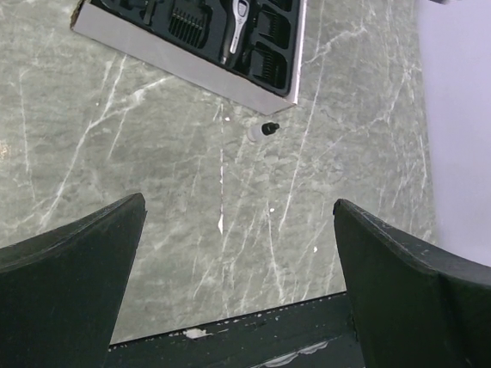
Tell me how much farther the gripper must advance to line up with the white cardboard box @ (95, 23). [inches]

Approx. 9.1 in.

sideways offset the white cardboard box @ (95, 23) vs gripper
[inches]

5.9 in left or so.

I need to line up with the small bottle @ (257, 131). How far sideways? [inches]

That's 0.4 in right.

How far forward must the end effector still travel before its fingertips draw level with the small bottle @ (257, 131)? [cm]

Something like 24.2 cm.

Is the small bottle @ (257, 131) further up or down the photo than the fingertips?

The small bottle @ (257, 131) is further up in the photo.

